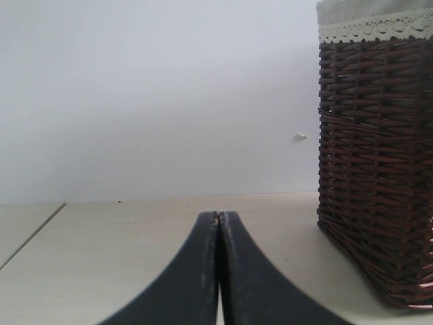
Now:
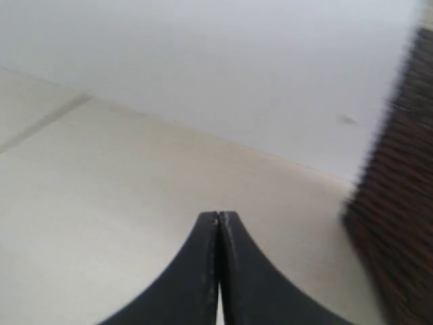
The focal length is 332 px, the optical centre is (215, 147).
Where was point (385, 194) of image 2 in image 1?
[340, 187]
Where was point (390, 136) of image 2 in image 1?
[326, 136]
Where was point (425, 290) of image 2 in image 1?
[397, 258]
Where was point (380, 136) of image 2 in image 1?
[321, 140]
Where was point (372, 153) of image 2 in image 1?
[320, 156]
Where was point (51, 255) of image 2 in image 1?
out of view
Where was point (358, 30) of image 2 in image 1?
[277, 60]
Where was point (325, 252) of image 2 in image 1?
[310, 258]
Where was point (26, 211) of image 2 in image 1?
out of view
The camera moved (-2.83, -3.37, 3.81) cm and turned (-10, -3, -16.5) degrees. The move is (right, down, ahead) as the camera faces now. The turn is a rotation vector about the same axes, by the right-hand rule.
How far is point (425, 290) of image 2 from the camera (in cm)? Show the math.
Same point in image 1: (397, 258)
Lens distortion: small
Without the rotation = (397, 258) rotated by (10, 3, 16.5) degrees = (379, 247)
Parallax in x = 379 − 425 = -46 px
Pixels from centre = 379 − 215 = 164 px
Depth = (focal length × move right − pixels from centre × move ahead) ÷ parallax = (332 × (-2.83) − 164 × 3.81) ÷ (-46) = (-939.56 − 624.84) ÷ (-46) = -1564.4 ÷ (-46) = 34.0 cm
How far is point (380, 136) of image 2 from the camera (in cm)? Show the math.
Same point in image 1: (321, 140)
Lens distortion: small
Without the rotation = (321, 140) rotated by (10, 3, 16.5) degrees = (348, 116)
Parallax in x = 348 − 380 = -32 px
Pixels from centre = 348 − 215 = 133 px
Depth = (focal length × move right − pixels from centre × move ahead) ÷ parallax = (332 × (-2.83) − 133 × 3.81) ÷ (-32) = (-939.56 − 506.73) ÷ (-32) = -1446.29 ÷ (-32) = 45.2 cm
